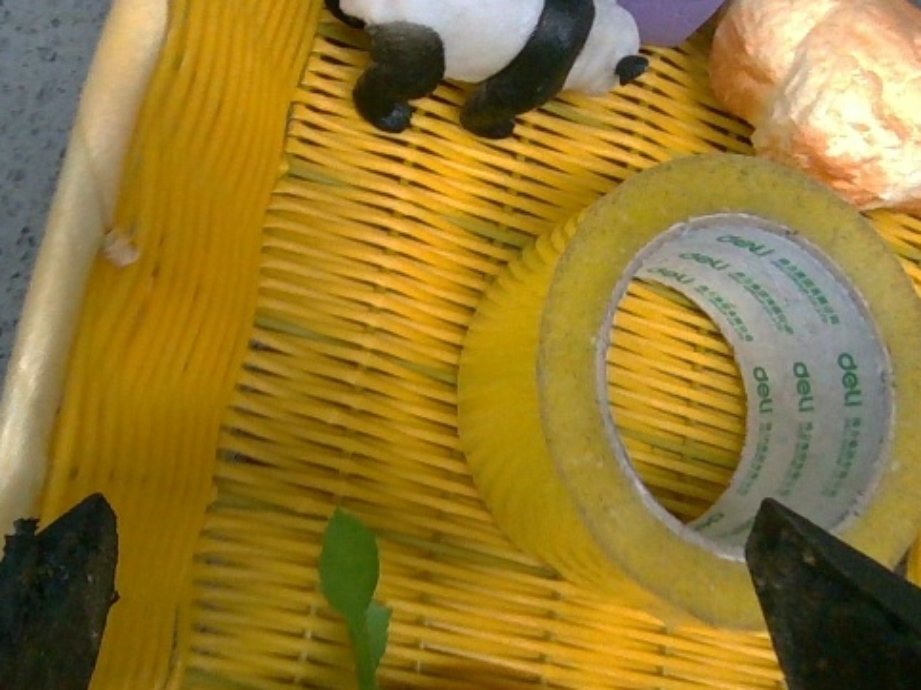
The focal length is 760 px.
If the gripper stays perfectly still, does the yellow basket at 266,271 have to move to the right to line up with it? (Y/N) Y
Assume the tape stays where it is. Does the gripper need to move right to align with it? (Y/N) Y
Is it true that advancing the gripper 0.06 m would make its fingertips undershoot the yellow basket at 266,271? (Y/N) Y
